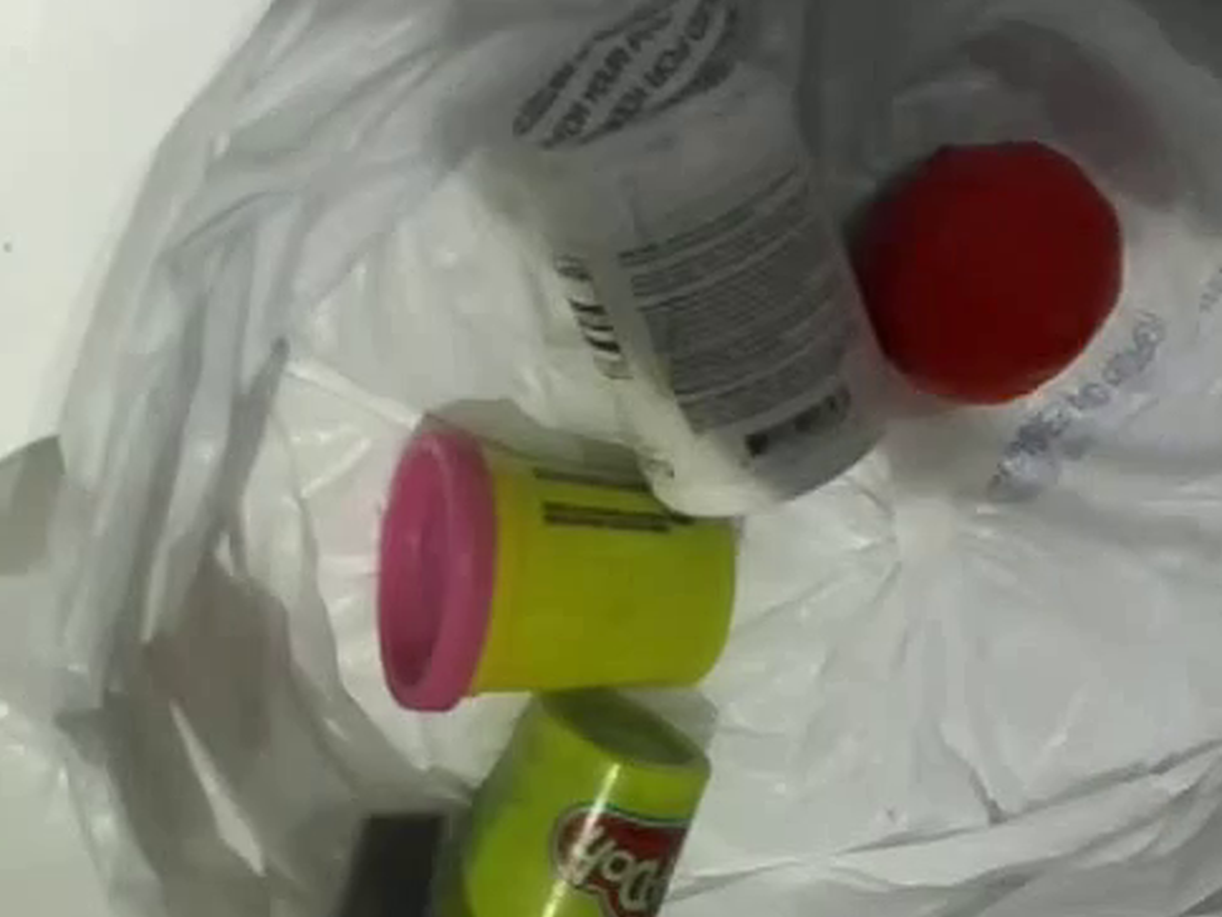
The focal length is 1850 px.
To approach the pink lid from the side facing the white bottle near (665, 170), do I come in from the right or left, in the camera view? Answer: Right.
If you stuck a marker halfway between the white bottle near (665, 170) and the pink lid, which side of the marker would the white bottle near (665, 170) be on, left or right? Answer: Right.
